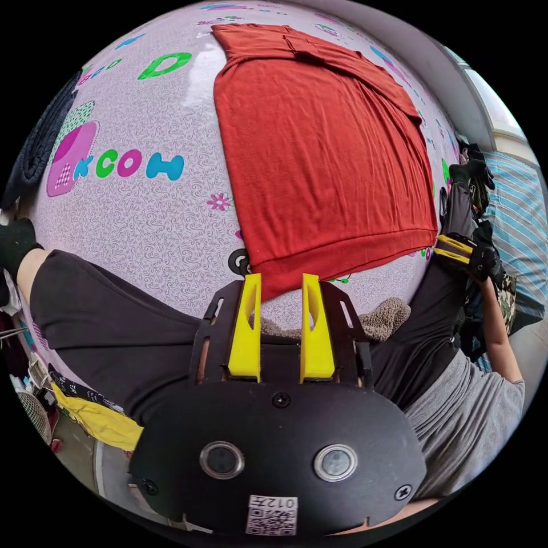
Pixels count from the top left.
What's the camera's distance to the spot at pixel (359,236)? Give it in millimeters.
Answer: about 238 mm
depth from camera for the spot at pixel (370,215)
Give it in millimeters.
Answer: about 235 mm
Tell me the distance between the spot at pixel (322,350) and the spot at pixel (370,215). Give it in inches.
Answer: about 10.1 in
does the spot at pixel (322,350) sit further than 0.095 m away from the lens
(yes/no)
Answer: no
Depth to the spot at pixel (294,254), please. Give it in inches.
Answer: about 8.3 in
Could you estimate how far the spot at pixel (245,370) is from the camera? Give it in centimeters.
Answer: about 6.2 cm
